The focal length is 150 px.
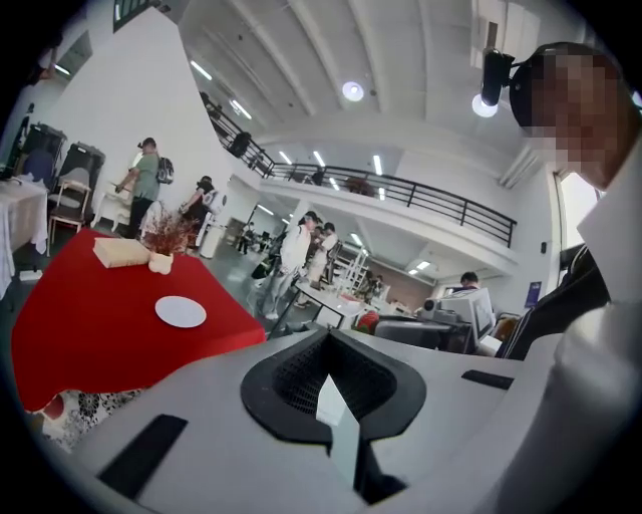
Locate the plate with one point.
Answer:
(181, 313)

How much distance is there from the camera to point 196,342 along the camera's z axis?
0.28m

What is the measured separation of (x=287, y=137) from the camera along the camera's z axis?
181.45 inches

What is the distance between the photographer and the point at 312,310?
119.90 inches

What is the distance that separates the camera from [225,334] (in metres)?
0.37

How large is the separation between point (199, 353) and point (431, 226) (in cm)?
372.1

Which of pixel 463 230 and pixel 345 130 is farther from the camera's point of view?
pixel 345 130

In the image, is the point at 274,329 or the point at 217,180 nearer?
the point at 274,329

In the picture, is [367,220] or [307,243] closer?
[307,243]

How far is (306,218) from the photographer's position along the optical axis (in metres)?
1.99

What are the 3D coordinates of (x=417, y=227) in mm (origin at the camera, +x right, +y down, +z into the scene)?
(1991, -613, 2922)

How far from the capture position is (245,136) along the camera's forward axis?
3755 millimetres

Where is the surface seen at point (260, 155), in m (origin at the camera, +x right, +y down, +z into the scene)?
(-2.277, -3.584, 4.569)

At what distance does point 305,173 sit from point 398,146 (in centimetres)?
295.6

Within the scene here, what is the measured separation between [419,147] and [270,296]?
5040mm

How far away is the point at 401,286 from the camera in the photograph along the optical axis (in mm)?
5519

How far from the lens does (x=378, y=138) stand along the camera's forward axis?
3.62 metres

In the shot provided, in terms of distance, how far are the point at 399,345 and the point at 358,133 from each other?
5412 millimetres
